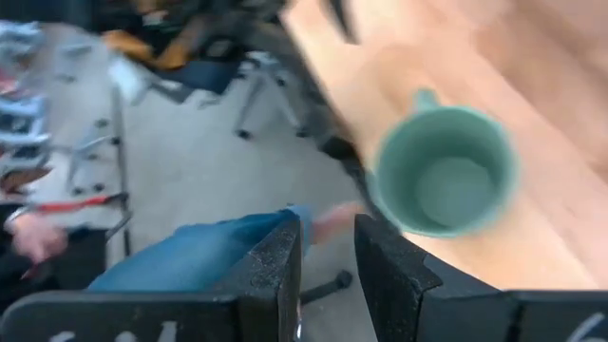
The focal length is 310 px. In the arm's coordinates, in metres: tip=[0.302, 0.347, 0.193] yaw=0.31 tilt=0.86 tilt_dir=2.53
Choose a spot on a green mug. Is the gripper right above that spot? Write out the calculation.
Green mug: pixel (442, 181)
Spot straight below the gripper: (443, 248)
Error right in the image ≈ 0.006 m
Error up in the image ≈ 0.058 m
Image right, in the arm's axes = (cos(yaw), sin(yaw)) = (cos(0.31), sin(0.31)) = (0.952, 0.305)
Image up, in the arm's axes = (-sin(yaw), cos(yaw)) = (-0.305, 0.952)
Move = error right * image right + error up * image up = 0.006 * (0.952, 0.305) + 0.058 * (-0.305, 0.952) = (-0.012, 0.057) m
Target = tip + move = (0.302, 0.347) + (-0.012, 0.057) = (0.290, 0.404) m
Distance to move = sqrt((-0.012)^2 + 0.057^2) = 0.058 m
Lined up (within 0.02 m)? 0.058 >= 0.02, so no
